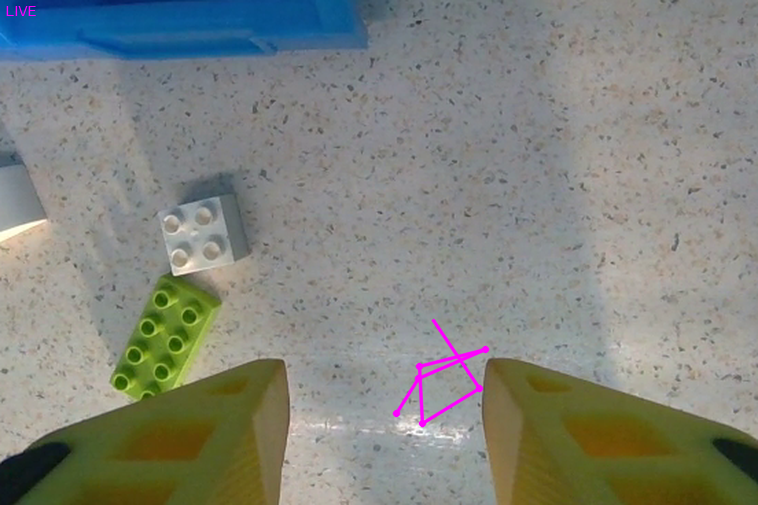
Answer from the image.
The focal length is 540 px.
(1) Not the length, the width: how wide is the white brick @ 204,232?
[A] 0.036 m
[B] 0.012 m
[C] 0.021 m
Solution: [A] 0.036 m
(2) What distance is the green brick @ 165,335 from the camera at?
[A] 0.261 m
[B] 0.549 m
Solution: [A] 0.261 m
